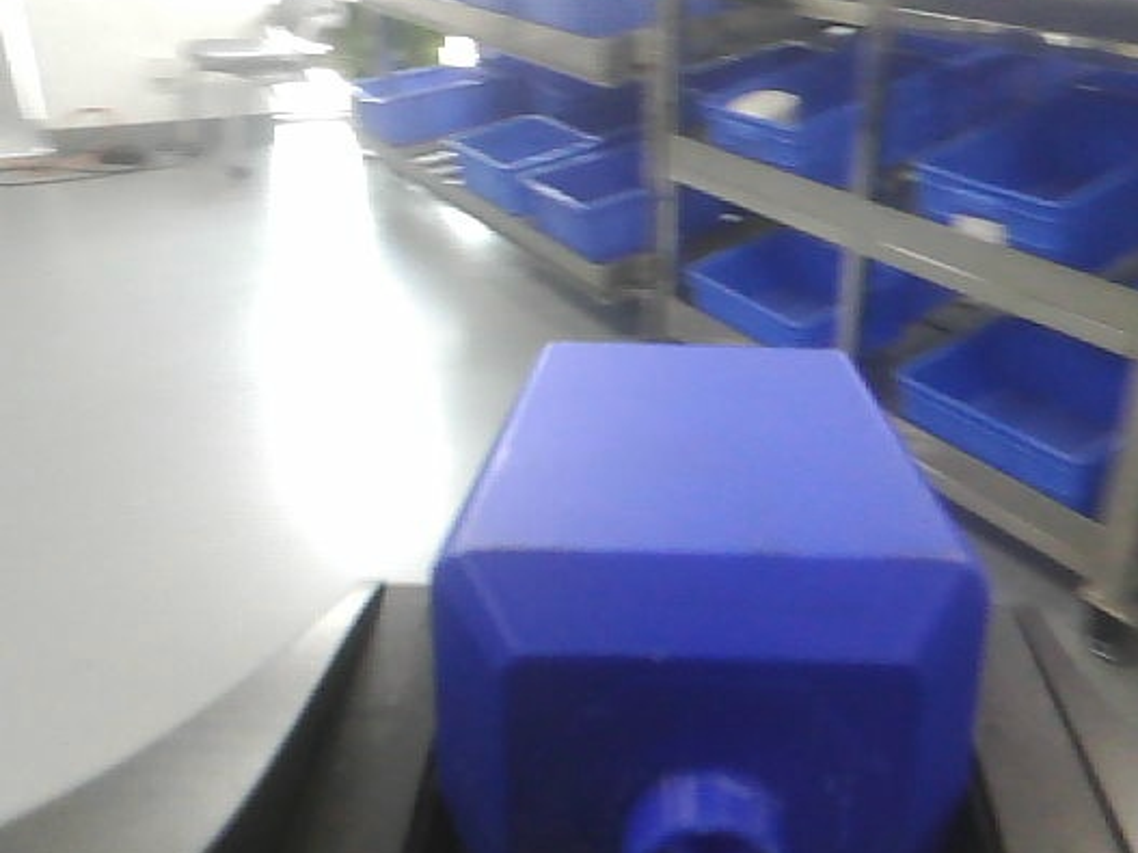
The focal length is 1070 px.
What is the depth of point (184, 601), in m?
1.827
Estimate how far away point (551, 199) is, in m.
2.711
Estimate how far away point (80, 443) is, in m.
2.279
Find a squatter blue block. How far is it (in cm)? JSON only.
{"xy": [713, 603], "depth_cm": 7.9}
